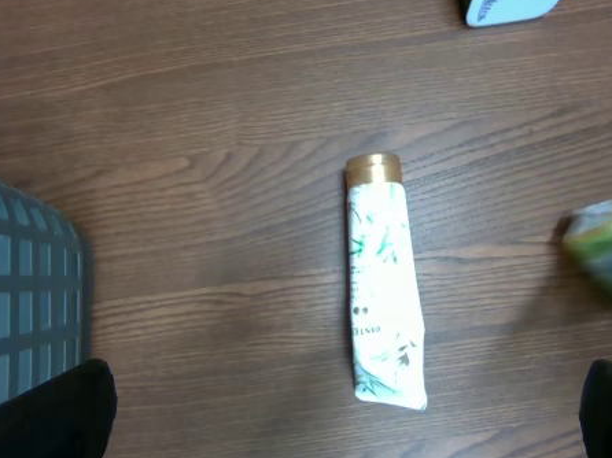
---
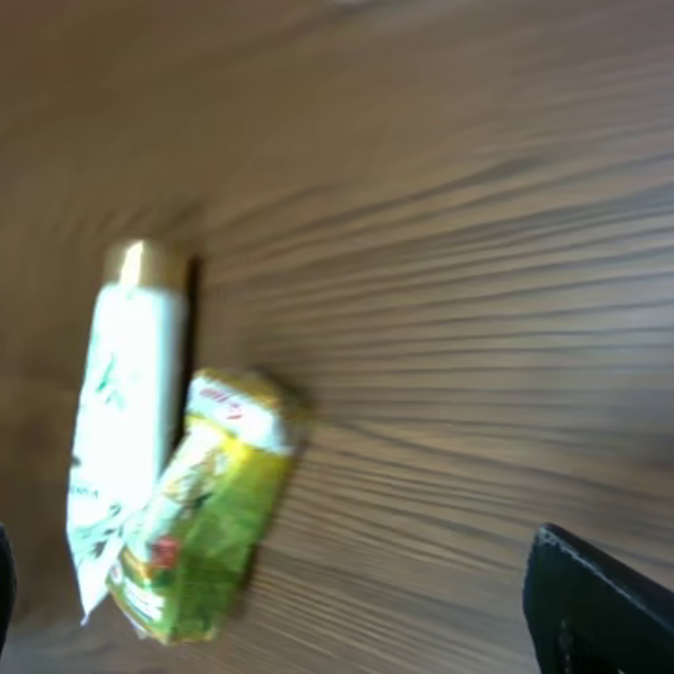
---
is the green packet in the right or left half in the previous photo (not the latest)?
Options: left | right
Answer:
right
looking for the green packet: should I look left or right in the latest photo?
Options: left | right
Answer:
left
